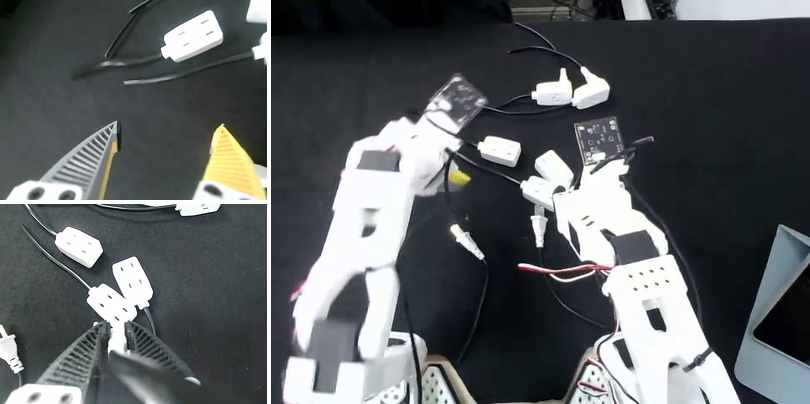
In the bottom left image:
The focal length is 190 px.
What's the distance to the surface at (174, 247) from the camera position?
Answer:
225 mm
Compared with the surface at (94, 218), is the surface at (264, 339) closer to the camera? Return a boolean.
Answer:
true
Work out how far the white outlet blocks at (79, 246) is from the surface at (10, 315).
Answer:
107 mm
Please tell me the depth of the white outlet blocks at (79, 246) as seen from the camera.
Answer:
207 mm
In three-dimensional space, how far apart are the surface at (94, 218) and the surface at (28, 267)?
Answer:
100 mm
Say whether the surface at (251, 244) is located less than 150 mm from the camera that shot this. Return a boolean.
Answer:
false
